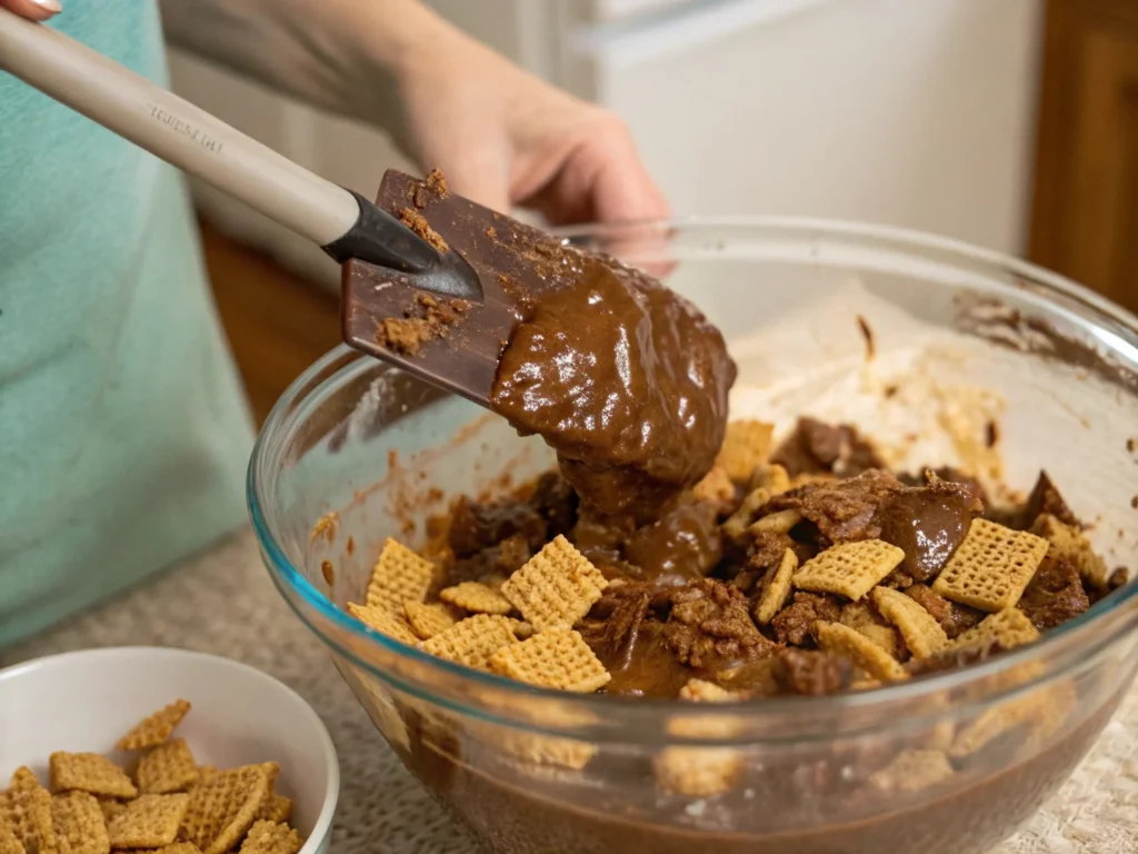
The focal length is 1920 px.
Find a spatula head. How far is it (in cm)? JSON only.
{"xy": [433, 297], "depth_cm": 46.6}
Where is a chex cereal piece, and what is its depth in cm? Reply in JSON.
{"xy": [552, 662], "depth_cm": 45.8}
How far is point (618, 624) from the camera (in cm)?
48.0
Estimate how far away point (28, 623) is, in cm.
56.3
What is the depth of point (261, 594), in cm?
57.9
